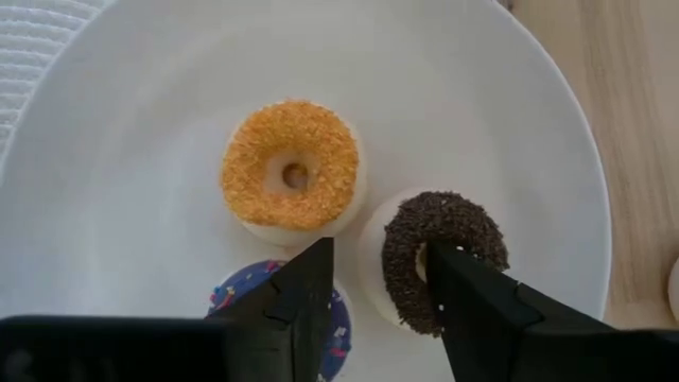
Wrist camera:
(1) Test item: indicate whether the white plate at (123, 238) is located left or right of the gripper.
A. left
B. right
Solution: A.
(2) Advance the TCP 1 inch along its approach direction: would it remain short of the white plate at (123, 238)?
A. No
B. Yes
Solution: A.
